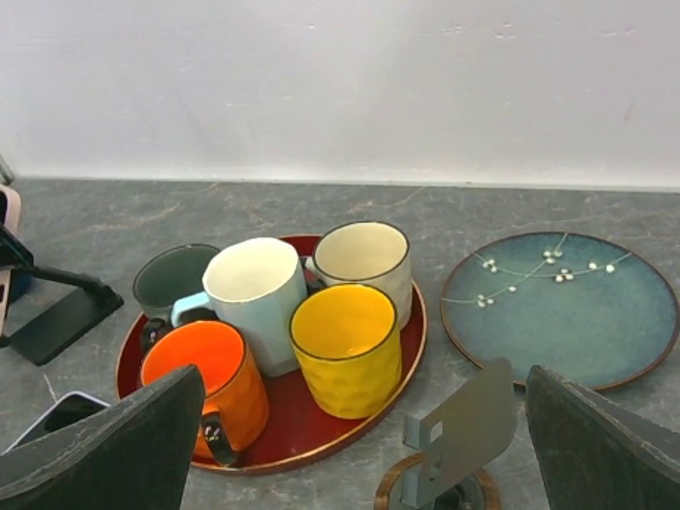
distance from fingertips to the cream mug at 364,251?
The gap is 0.398 m.

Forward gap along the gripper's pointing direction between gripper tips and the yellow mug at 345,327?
Something like 0.229 m.

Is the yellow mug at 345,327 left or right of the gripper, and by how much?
Best guess: 0.018 m left.

